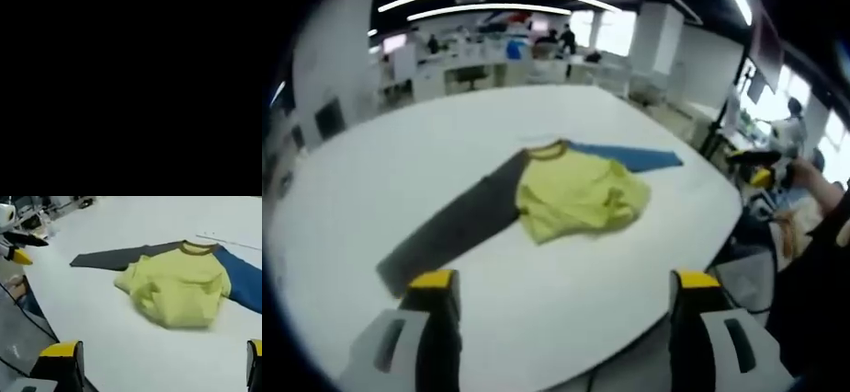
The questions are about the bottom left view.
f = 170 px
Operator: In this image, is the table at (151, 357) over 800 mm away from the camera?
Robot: No
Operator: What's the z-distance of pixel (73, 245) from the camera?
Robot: ~88 cm
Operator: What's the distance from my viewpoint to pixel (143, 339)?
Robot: ~36 cm
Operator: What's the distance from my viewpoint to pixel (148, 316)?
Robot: ~40 cm
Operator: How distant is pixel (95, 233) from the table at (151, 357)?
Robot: ~78 cm
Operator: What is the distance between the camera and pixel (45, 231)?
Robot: ~113 cm
